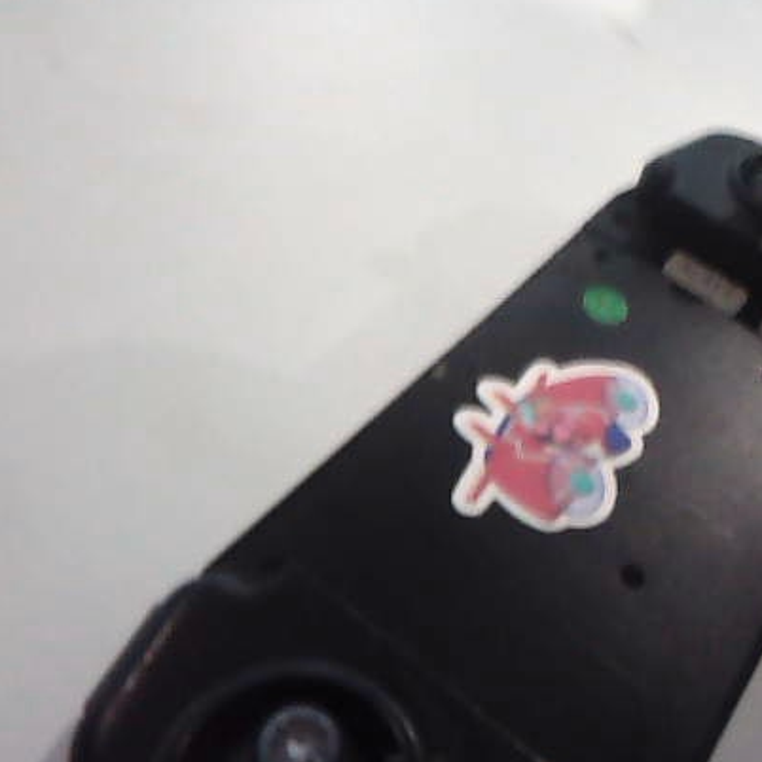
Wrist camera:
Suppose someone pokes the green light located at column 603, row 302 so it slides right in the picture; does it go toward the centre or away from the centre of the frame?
away from the centre
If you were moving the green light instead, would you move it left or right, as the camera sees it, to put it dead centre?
left
